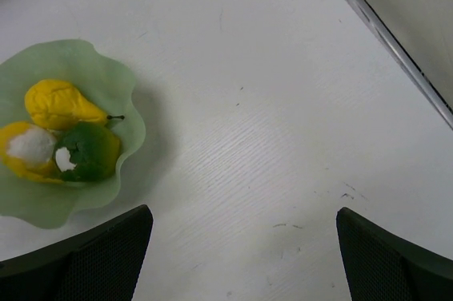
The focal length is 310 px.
* **jaw tip to the mint-green fruit bowl at (45, 205) distance (meters):** 0.327
* **the yellow pear-shaped fruit at (56, 105) approach-axis distance ahead of gripper (meters):** 0.216
* **lateral move to align with the yellow pear-shaped fruit at (56, 105) (meters; positive means left):** +0.232
